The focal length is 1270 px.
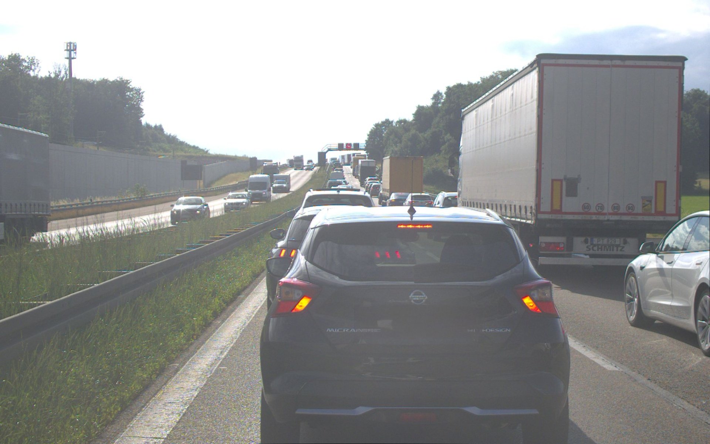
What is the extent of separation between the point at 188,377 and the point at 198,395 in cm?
104

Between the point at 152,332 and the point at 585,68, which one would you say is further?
the point at 585,68

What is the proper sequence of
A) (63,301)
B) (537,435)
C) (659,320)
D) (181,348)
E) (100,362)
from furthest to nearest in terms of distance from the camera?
1. (659,320)
2. (181,348)
3. (63,301)
4. (100,362)
5. (537,435)

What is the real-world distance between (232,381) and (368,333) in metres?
3.91

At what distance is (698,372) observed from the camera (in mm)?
11285

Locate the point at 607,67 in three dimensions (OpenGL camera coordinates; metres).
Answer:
(4.43, 2.58, -22.02)

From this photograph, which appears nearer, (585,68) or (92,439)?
(92,439)

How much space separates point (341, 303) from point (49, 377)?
2.04 metres

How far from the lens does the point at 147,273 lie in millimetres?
13911

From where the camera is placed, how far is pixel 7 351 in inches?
318

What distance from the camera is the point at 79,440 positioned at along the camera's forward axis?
769 centimetres

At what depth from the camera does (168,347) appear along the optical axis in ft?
38.3

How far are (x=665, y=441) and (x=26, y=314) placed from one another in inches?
170

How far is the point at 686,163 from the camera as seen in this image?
21767mm

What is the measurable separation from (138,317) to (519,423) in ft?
16.5

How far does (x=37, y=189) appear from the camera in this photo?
144 ft

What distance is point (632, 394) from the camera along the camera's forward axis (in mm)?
9954

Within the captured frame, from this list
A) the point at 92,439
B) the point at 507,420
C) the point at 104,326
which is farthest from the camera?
the point at 104,326

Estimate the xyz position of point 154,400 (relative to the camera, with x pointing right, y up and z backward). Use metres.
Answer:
(-1.49, -1.37, -9.52)

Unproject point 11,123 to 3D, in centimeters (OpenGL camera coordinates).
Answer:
(-1093, 300, -4060)

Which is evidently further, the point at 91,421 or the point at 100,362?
the point at 100,362

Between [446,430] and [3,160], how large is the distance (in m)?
35.0

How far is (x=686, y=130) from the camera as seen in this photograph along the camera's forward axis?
21804 millimetres
